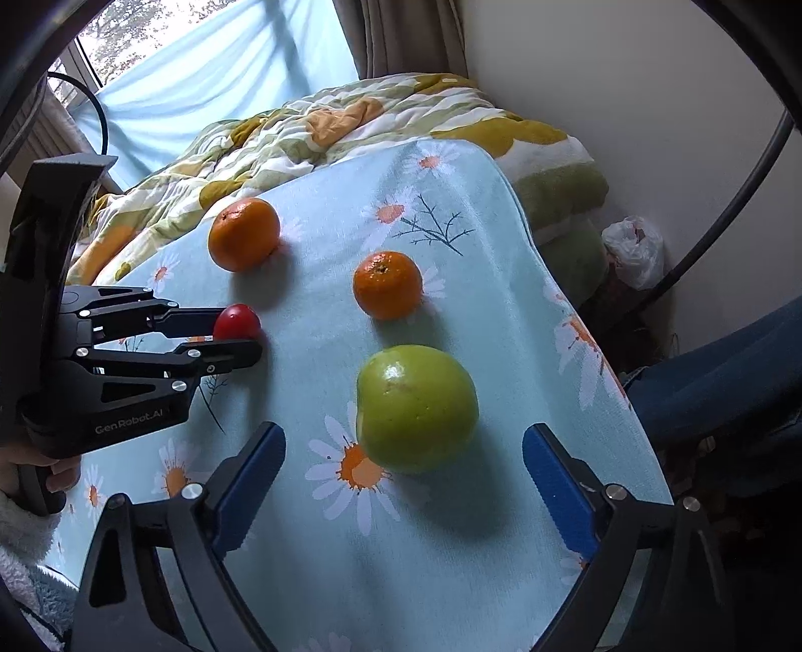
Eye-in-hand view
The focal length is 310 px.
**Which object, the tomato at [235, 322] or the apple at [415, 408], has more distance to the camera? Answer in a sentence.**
Ranking the tomato at [235, 322] and the apple at [415, 408] by depth, the farther comes out as the tomato.

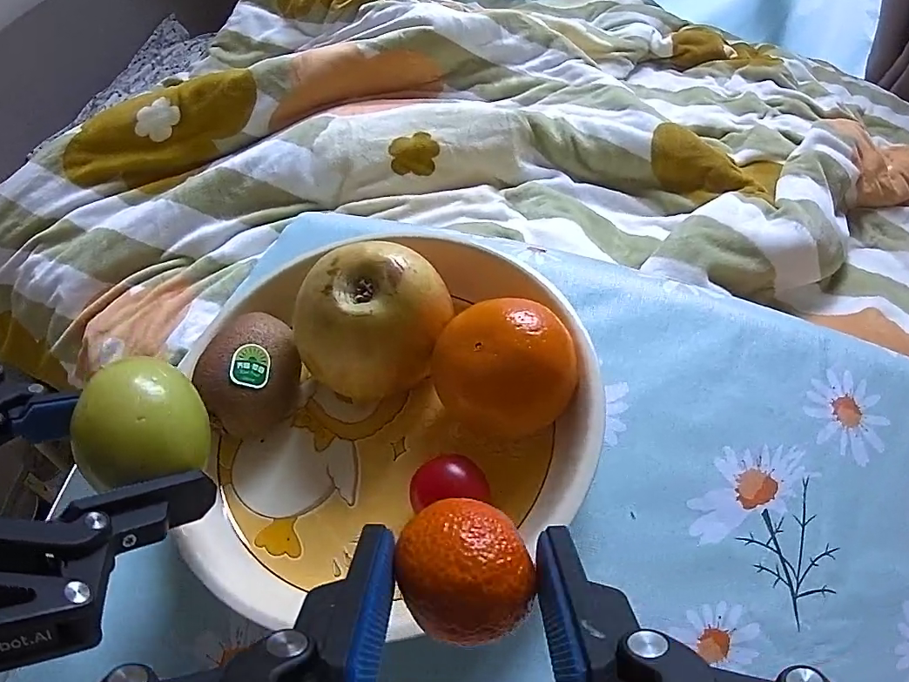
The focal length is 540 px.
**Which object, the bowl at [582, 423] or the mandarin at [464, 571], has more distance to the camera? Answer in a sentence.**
Ranking the bowl at [582, 423] and the mandarin at [464, 571] by depth, the farther comes out as the bowl.

